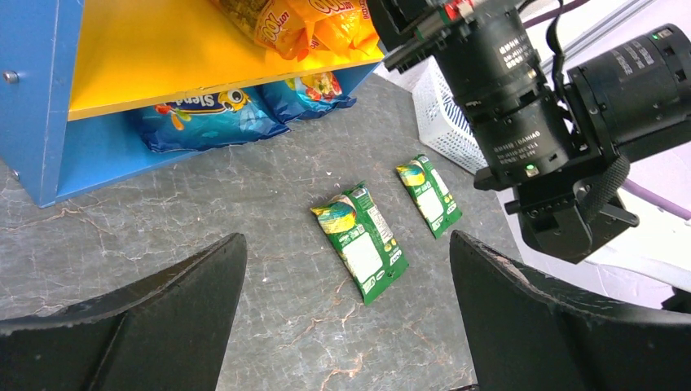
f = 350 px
> If someone blew on the yellow board located at (164, 52) from the side facing away from the middle of the photo, which way would it drift in the image, right or left?
A. right B. left
A
> After flipping this image so left swaps with right, is the yellow board located at (164, 52) on the left or right?
A. left B. right
B
